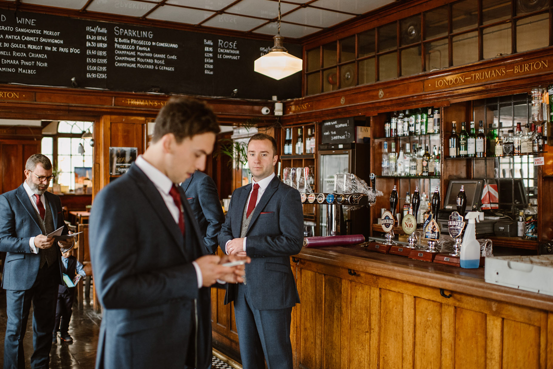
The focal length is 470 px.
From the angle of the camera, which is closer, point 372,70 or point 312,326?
point 312,326

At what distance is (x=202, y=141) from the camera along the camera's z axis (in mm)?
1595

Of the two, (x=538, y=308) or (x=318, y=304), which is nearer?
(x=538, y=308)

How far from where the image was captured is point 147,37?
5.83m

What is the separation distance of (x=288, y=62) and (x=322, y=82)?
2507 mm

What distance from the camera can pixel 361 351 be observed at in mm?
2918

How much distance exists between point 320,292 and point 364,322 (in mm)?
416

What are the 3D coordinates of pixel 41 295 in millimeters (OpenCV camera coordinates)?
(-1703, 807, 3438)

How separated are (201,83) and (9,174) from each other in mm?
9539

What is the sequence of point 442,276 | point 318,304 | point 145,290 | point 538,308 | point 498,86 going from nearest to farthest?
point 145,290
point 538,308
point 442,276
point 318,304
point 498,86

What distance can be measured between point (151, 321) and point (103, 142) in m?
5.12

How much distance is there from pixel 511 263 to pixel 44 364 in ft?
10.6

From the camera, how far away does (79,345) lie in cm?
449

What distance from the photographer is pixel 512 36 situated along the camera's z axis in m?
4.38

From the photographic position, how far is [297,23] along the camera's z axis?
6.10m

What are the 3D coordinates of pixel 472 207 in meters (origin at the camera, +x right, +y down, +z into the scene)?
(1.93, 0.23, 4.64)

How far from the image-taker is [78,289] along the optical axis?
228 inches

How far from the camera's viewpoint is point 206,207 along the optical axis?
3.43 m

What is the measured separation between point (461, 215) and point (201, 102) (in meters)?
2.15

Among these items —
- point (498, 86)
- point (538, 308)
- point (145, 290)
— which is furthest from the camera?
point (498, 86)

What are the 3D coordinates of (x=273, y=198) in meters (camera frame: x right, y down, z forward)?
(-0.02, 0.08, 2.70)

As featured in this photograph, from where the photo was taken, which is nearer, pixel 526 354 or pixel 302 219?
pixel 526 354

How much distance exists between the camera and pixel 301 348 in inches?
132
